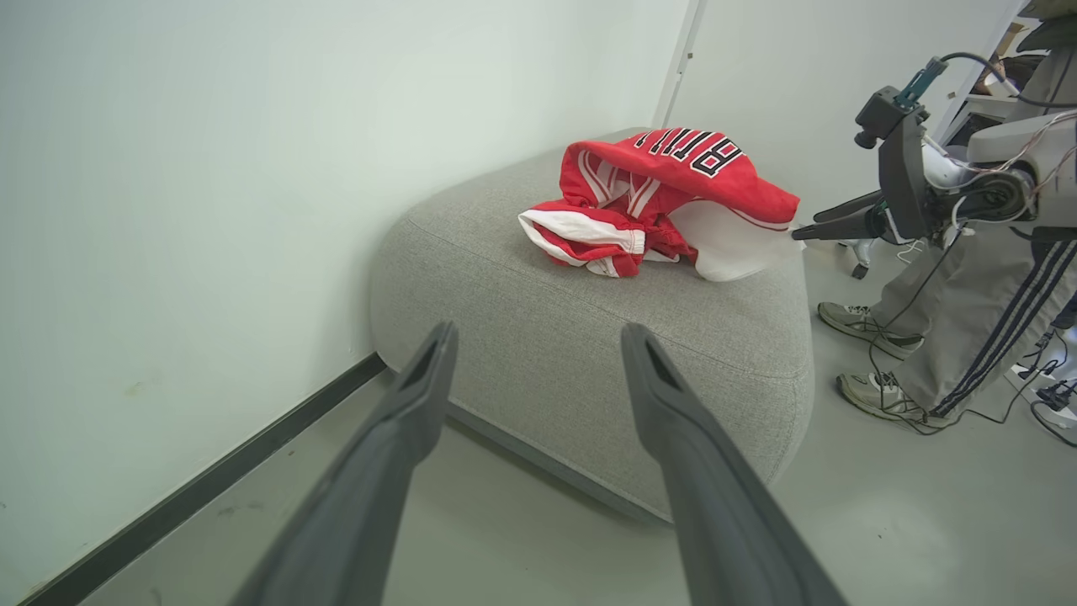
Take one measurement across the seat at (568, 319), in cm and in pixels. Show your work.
Real size ~ 55.5 cm
Edge pixels: (384, 236), (806, 427)
Size in pixels = sqrt((806 - 384)**2 + (427 - 236)**2) = 463 px
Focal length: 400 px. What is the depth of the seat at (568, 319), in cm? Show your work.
Depth = focal length * real size / size in pixels = 400 * 55.5 / 463 = 47.9 cm
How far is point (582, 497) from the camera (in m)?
0.630
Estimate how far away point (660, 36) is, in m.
1.425
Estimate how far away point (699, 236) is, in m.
0.457
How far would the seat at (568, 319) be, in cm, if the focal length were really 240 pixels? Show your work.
Depth = focal length * real size / size in pixels = 240 * 55.5 / 463 = 28.8 cm
